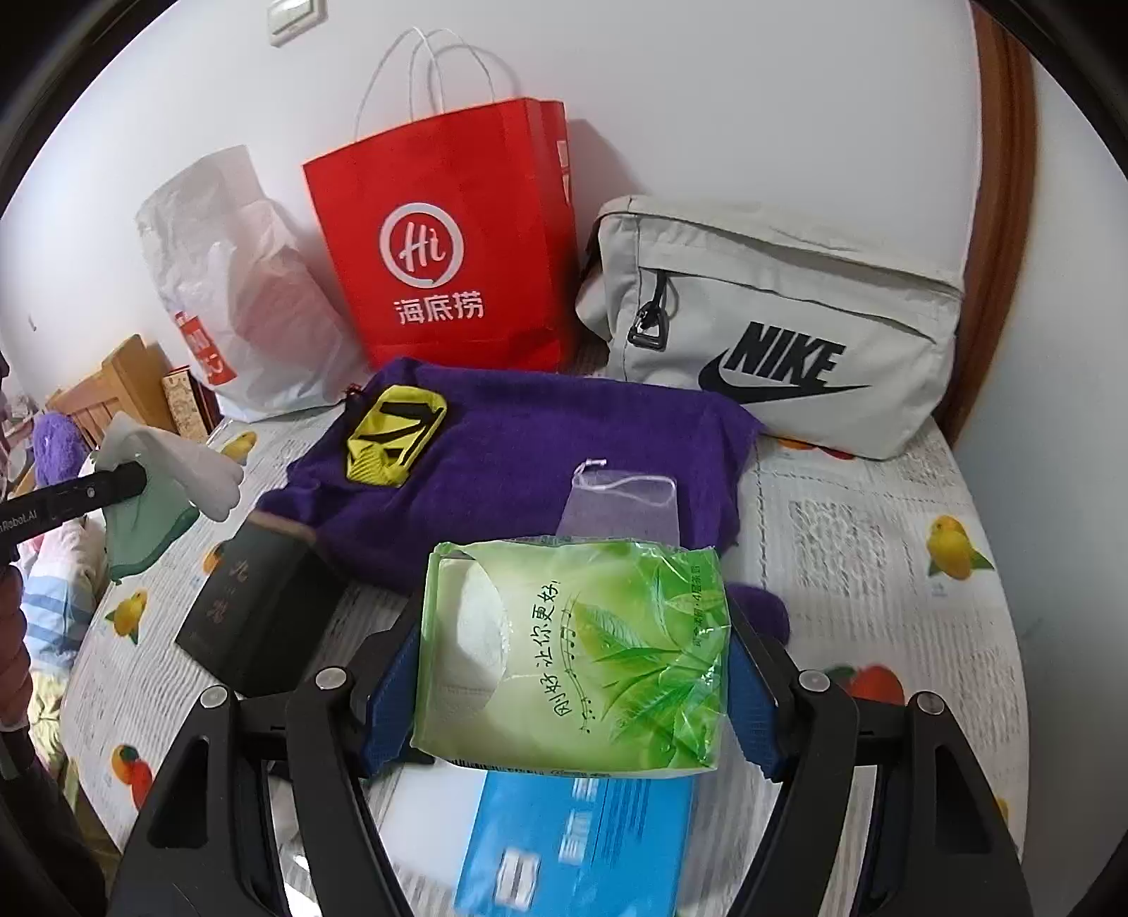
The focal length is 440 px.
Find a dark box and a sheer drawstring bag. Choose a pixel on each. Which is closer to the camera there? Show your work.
Dark box: pixel (253, 614), depth ≈ 19.8 cm
Sheer drawstring bag: pixel (621, 508), depth ≈ 29.9 cm
Compare the depths: 19.8 < 29.9
Closer to the camera: dark box
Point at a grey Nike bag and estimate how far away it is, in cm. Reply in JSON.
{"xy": [775, 324], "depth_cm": 28.8}
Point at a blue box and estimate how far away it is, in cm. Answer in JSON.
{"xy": [572, 845], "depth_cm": 12.3}
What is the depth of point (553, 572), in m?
0.099
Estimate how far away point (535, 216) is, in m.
0.305
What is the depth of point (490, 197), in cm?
29.4
